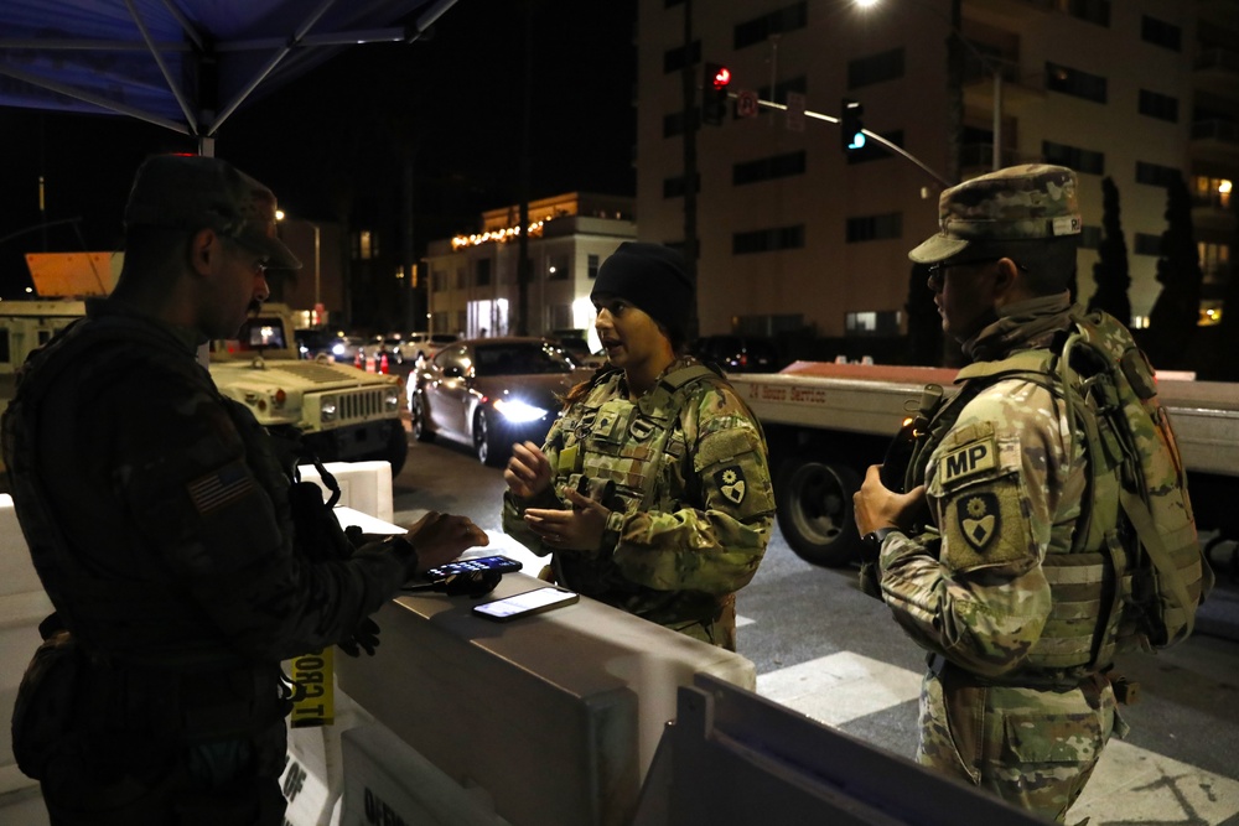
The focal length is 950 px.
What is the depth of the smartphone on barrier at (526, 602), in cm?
203.5
